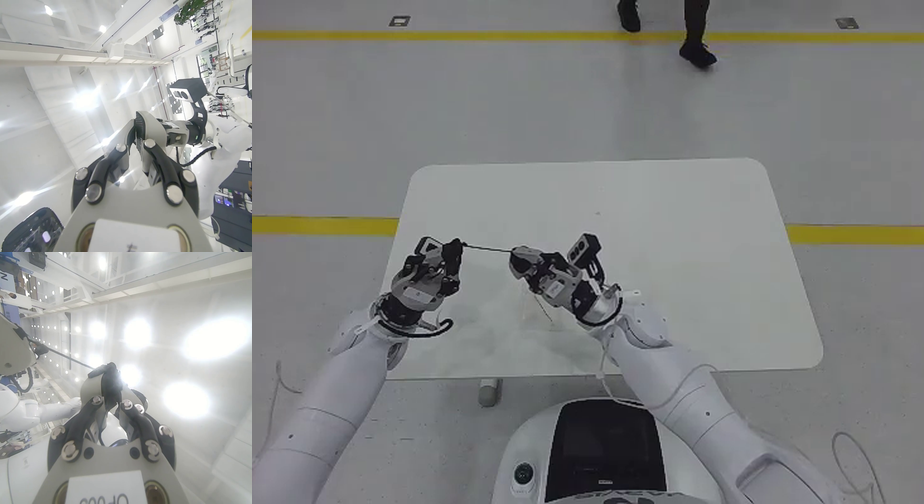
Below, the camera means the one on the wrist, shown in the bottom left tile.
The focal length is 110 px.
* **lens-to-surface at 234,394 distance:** 331 centimetres
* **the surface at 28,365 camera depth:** 10 centimetres
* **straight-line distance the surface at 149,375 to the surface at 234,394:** 233 centimetres
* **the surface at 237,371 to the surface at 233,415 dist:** 128 centimetres
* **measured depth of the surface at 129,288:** 380 centimetres
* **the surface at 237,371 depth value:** 319 centimetres
